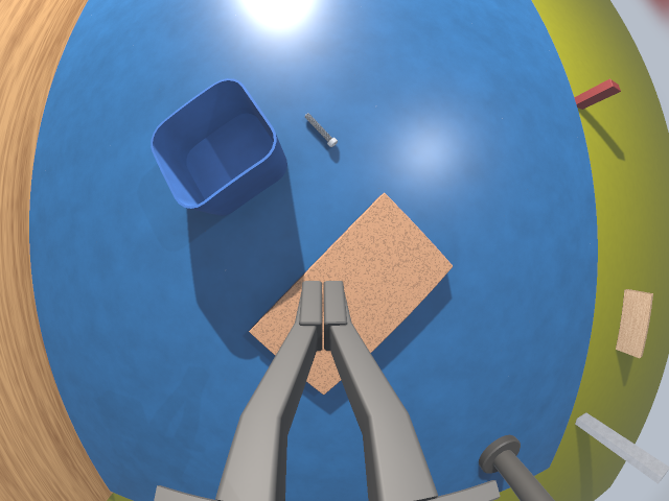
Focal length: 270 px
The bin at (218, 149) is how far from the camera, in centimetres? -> 32.0 centimetres
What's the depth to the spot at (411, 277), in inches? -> 12.5 inches
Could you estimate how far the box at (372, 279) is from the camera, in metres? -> 0.316 metres
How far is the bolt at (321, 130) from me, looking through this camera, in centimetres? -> 32.0 centimetres
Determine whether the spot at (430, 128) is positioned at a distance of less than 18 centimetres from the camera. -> nope
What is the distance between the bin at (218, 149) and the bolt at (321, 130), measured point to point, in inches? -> 5.3 inches
